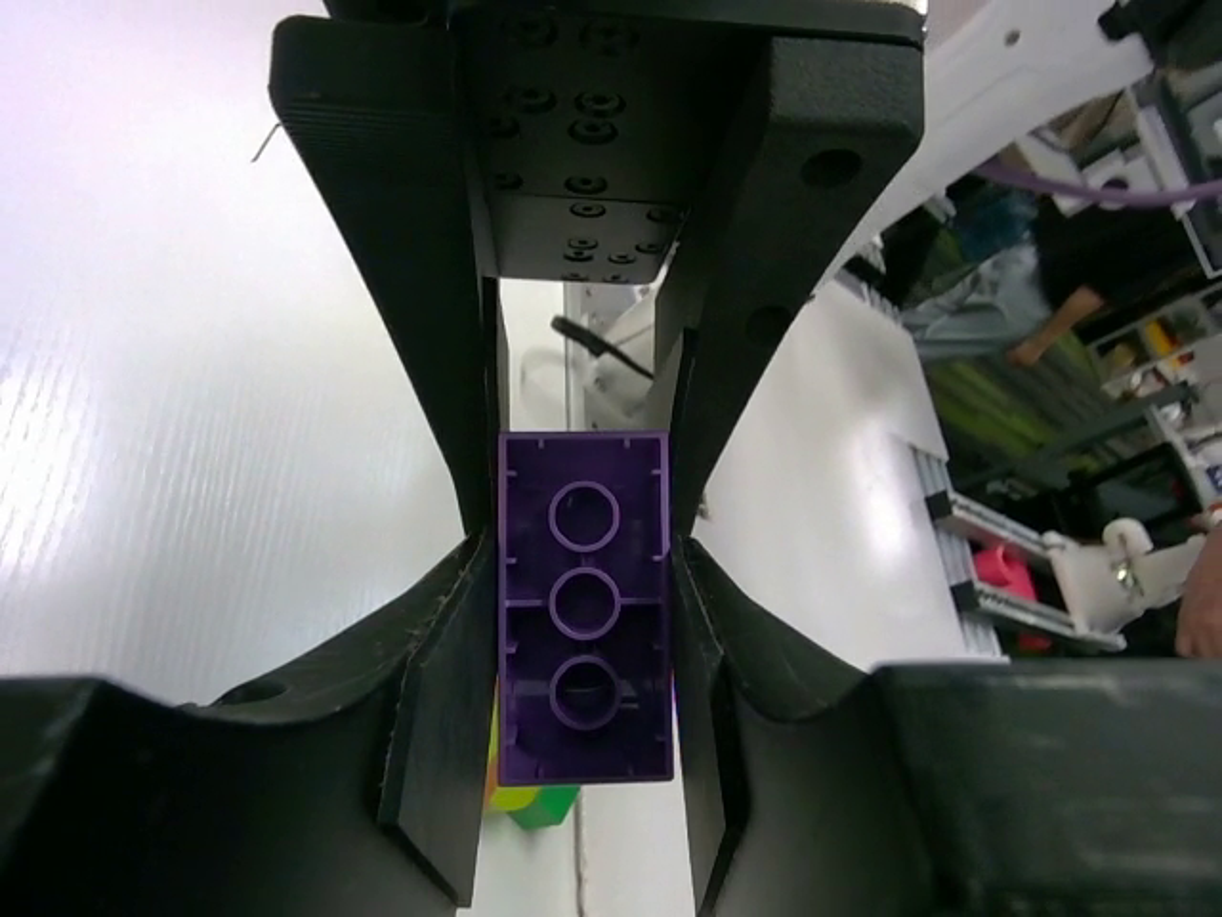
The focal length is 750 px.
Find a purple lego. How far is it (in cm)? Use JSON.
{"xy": [583, 495], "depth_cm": 14.0}
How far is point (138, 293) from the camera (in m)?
0.352
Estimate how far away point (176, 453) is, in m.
0.334
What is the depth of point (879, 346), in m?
0.952
